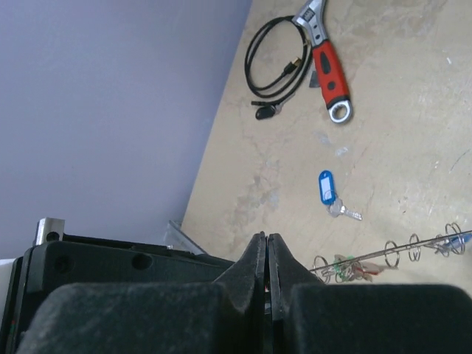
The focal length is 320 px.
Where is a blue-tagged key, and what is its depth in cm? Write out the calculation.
Pixel: (325, 177)
Endpoints: (323, 171), (330, 204)
Apparent span = sqrt((330 - 323)**2 + (204 - 171)**2) = 34 px
Physical span ~ 4.8 cm
Distance = focal length * physical span / apparent span = 320 * 4.8 / 34 = 45.2 cm
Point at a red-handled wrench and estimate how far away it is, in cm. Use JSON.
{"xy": [308, 18], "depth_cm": 50.1}
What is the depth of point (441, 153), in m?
0.345
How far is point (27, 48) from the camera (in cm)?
46.1
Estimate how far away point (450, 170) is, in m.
0.336
